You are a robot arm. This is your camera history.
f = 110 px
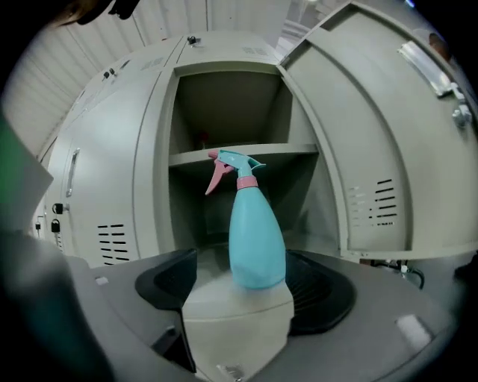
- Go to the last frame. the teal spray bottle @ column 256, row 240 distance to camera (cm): 12.6
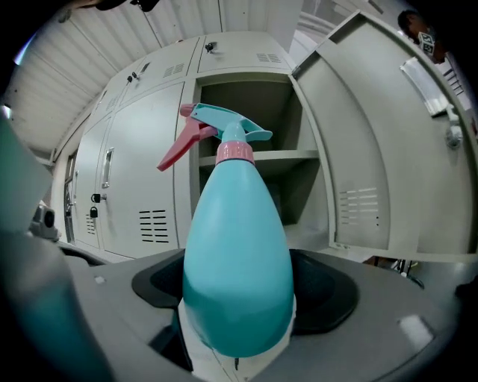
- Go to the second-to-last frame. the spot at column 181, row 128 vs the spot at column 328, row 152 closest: spot at column 328, row 152
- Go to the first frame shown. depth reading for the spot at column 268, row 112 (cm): 36.2
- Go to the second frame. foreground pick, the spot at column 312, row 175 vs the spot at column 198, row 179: spot at column 198, row 179
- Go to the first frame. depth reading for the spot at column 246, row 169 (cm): 16.2
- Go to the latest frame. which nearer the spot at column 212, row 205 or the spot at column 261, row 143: spot at column 212, row 205
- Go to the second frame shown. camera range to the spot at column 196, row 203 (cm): 18.7
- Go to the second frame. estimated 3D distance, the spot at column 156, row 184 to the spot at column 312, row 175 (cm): 36.4
